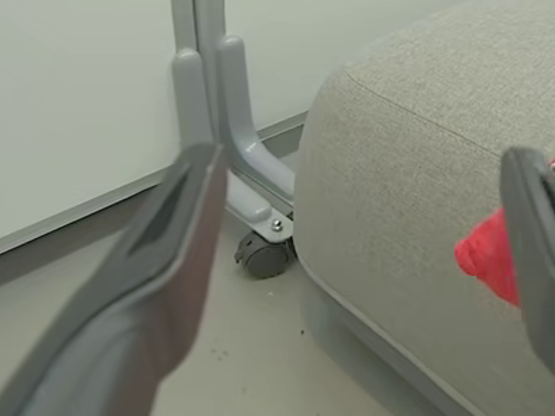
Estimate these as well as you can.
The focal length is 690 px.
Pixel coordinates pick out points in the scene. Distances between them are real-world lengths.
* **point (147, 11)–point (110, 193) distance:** 0.235 m.
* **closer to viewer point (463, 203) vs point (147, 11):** Point (463, 203).
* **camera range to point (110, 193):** 0.887 m.
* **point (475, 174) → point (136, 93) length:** 0.482 m.
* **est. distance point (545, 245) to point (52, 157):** 0.787 m.
